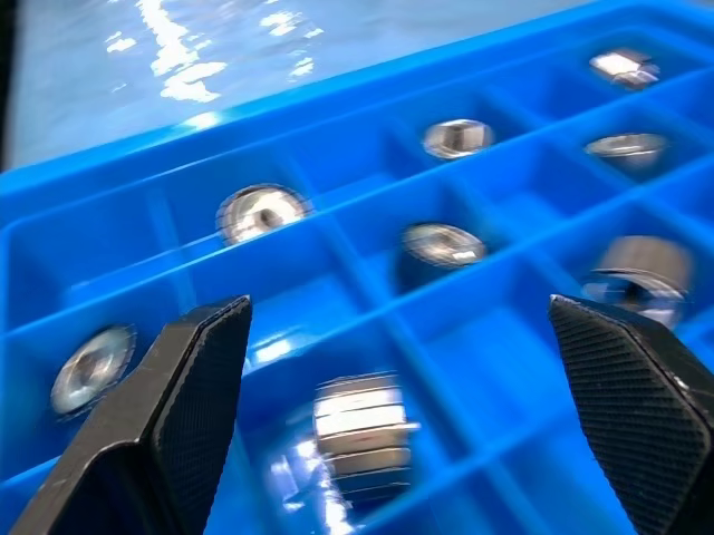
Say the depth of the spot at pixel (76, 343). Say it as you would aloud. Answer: fourteen centimetres
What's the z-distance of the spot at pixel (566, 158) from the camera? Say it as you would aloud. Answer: nineteen centimetres
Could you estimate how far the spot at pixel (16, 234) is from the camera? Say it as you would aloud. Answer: fifteen centimetres
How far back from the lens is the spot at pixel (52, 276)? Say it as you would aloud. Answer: seventeen centimetres
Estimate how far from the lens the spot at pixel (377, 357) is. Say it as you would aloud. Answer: fourteen centimetres
